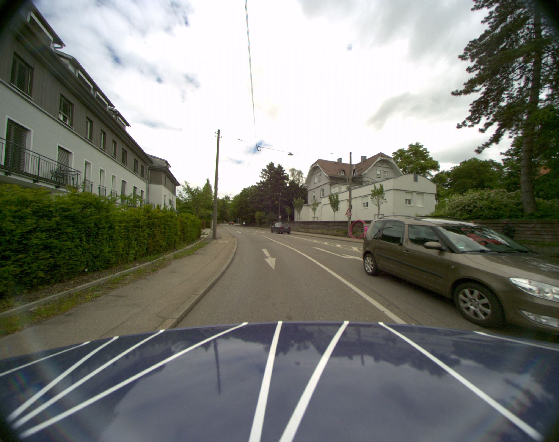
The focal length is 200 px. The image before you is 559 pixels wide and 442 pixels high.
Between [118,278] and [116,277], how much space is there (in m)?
0.14

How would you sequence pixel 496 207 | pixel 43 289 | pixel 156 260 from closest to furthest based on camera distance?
pixel 43 289, pixel 156 260, pixel 496 207

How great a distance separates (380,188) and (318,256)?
18684mm

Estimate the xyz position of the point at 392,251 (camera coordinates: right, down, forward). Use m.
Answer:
(2.60, 0.65, 4.56)

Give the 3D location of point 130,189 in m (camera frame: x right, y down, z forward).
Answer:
(-15.52, -3.46, 20.33)

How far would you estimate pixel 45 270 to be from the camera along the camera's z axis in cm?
373

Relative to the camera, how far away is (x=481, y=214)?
11.3 m

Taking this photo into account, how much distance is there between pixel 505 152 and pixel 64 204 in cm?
4631

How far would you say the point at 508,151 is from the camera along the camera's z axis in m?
29.1

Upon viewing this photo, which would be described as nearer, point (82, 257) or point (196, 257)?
point (82, 257)

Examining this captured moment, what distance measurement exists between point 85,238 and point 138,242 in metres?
1.91

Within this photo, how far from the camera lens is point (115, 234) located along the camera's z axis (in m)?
5.42

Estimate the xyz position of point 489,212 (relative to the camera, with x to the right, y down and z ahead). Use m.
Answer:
(11.89, -0.60, 11.17)

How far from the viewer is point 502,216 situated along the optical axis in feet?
35.8

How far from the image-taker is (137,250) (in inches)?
257

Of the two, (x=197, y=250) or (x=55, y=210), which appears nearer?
(x=55, y=210)

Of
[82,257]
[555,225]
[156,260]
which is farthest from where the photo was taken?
[555,225]

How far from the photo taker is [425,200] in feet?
77.2

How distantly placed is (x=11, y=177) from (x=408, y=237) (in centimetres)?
1350

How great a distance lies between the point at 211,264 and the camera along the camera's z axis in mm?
7555

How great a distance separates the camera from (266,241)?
16494 mm

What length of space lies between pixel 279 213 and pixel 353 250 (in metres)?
36.0

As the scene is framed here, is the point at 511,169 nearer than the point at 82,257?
No
